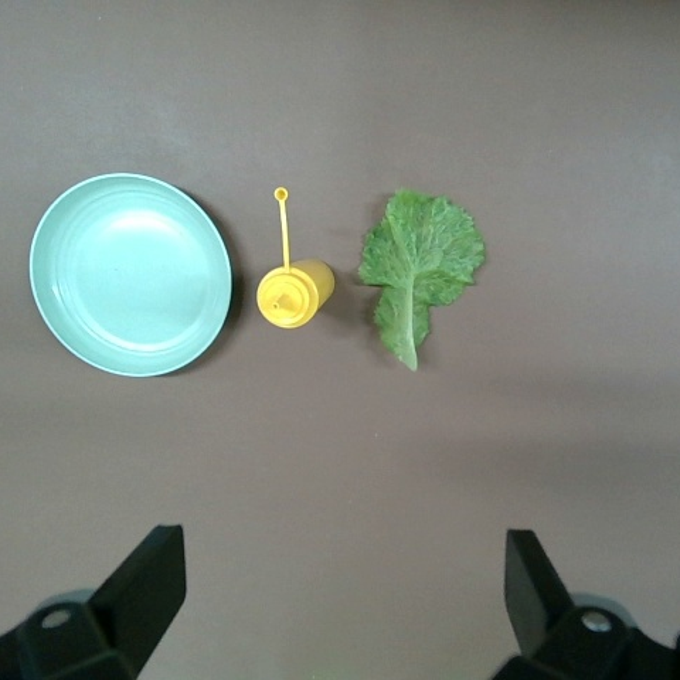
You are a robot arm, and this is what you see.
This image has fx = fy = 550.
how much to nudge the hand left or right for the yellow bottle at (295,293)
Left: 0.055 meters
Estimate depth: the yellow bottle at (295,293).
0.411 meters
